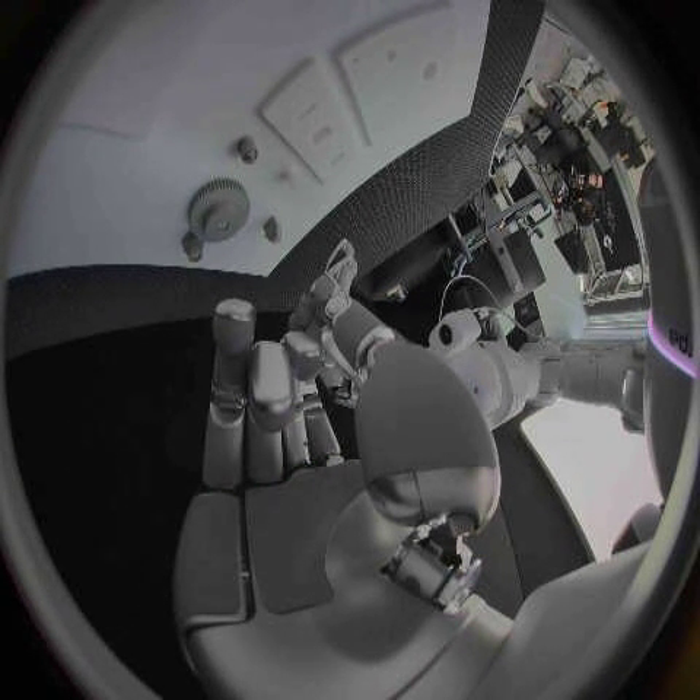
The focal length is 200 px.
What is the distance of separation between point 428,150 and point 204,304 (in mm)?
410

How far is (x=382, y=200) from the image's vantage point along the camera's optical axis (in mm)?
311

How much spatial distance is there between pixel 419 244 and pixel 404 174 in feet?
4.06

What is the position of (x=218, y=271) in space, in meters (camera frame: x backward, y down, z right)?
(-0.237, -0.088, -0.178)

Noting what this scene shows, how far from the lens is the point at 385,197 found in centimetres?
30.6

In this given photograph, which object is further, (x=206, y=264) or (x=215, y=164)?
(x=206, y=264)

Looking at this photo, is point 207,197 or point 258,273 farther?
point 258,273

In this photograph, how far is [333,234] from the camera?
33.5 cm

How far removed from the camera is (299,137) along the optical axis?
13.0 centimetres

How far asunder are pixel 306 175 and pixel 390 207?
223 millimetres

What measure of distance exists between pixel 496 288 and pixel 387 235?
0.98 meters

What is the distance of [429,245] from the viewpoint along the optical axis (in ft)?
4.29

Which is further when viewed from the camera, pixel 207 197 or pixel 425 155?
pixel 425 155

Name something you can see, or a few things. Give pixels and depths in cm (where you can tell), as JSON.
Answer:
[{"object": "grey gear", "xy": [220, 209], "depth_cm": 13.8}, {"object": "board", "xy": [131, 88]}]

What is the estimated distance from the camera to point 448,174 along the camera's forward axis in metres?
0.31

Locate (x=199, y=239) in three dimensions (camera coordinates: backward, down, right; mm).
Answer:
(-154, -88, -145)

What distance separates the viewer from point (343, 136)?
151mm

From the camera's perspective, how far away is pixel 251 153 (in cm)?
11.2
